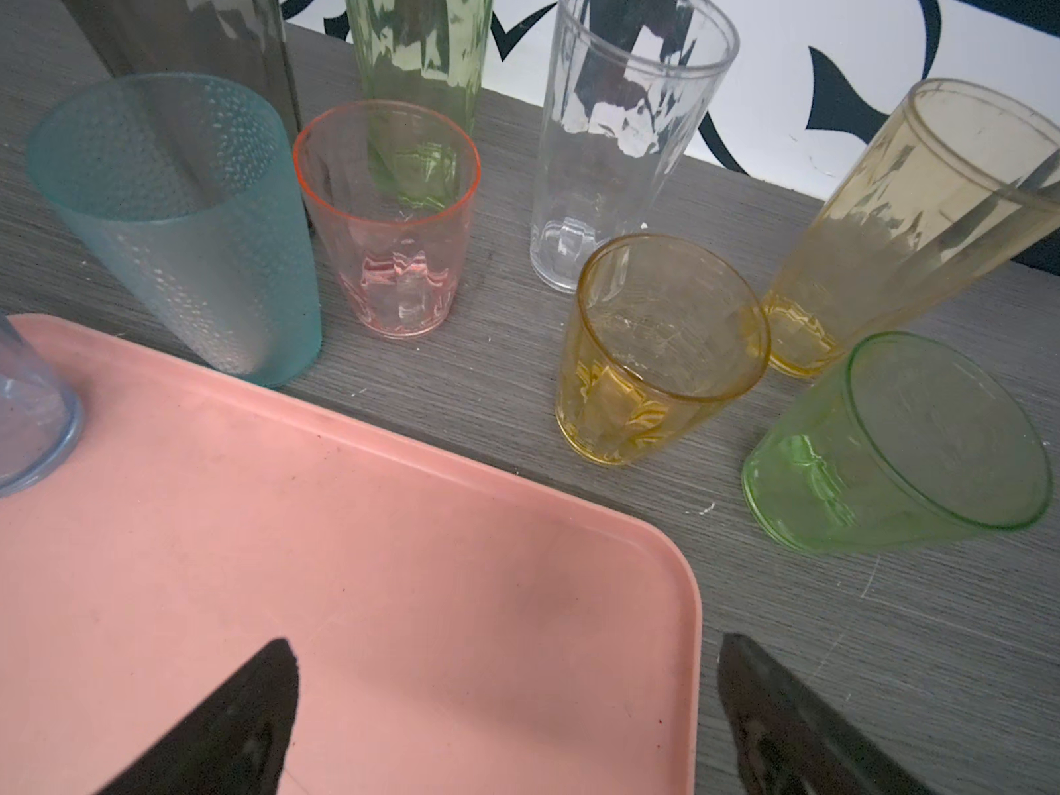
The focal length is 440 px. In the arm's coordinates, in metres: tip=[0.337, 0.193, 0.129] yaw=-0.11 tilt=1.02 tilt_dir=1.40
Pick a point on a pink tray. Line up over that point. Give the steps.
Pink tray: at (487, 614)
Going straight down, the gripper lands at: (481, 672)
Error right in the image ≈ 0.002 m
Error up in the image ≈ 0.022 m
Image right, in the arm's axes = (cos(yaw), sin(yaw)) = (cos(-0.11), sin(-0.11)) = (0.994, -0.110)
Image up, in the arm's axes = (-sin(yaw), cos(yaw)) = (0.110, 0.994)
Move = error right · image right + error up · image up = 0.002 · (0.994, -0.110) + 0.022 · (0.110, 0.994) = (0.004, 0.022) m
New position = tip + move = (0.337, 0.193) + (0.004, 0.022) = (0.341, 0.215) m
Distance to move = √(0.004² + 0.022²) = 0.022 m
Lined up already (within 0.02 m)? 0.022 ≥ 0.02, so no
